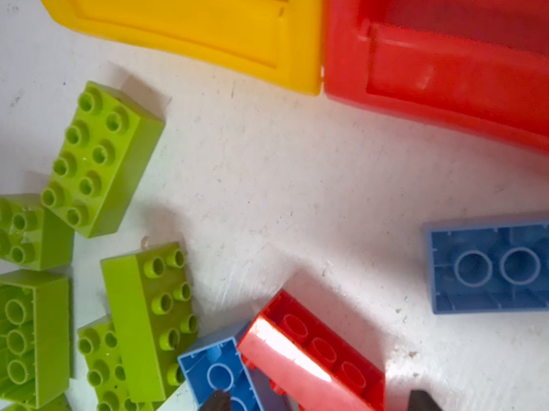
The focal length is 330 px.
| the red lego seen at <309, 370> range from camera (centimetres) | 13.4 |
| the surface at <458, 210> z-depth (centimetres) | 13.7 |
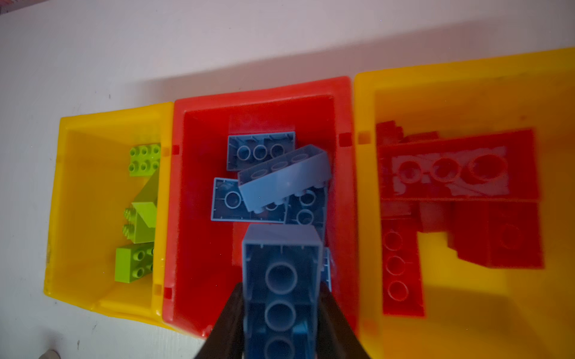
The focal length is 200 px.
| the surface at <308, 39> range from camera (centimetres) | 20.5 |
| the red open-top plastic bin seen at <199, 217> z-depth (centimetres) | 15.5 |
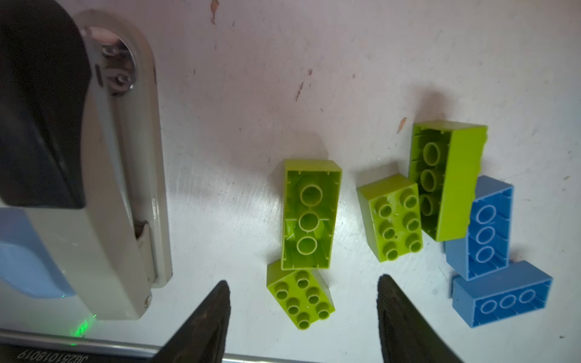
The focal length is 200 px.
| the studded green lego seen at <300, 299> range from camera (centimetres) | 14.4 |
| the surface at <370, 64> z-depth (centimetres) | 11.7 |
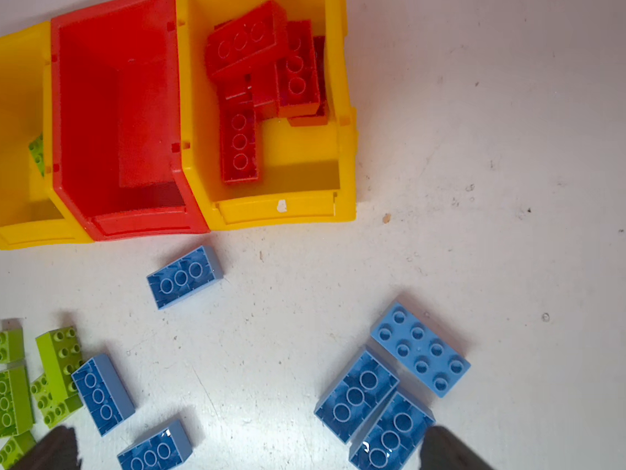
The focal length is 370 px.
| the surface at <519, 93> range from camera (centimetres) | 31.2 |
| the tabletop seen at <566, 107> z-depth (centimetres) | 30.8 |
